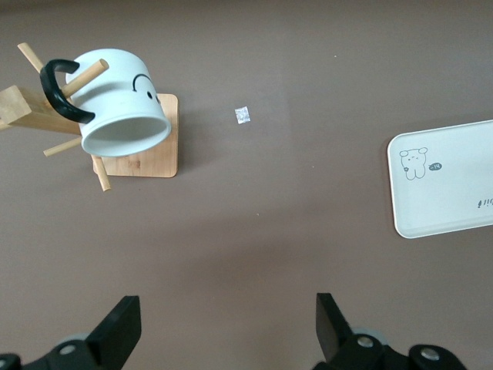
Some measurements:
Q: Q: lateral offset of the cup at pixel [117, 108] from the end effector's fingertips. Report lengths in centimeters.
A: left: 11 cm
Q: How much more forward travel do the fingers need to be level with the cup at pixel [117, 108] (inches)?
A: 5 in
